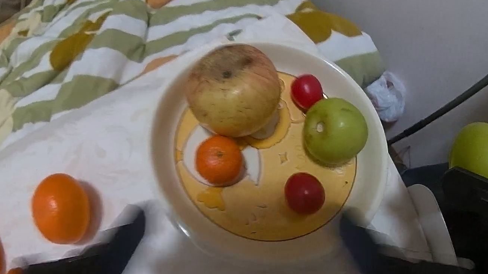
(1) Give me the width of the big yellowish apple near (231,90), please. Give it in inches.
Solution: Looks like 2.6 inches.
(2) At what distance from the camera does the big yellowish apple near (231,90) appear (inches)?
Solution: Looks like 5.7 inches.
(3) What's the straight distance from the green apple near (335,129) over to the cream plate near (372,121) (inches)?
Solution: Looks like 2.3 inches.
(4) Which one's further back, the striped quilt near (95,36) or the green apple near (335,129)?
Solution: My answer is the striped quilt.
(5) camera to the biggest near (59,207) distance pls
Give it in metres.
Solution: 0.124 metres or so.
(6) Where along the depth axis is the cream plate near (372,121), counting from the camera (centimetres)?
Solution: The cream plate near (372,121) sits about 18.7 centimetres away.
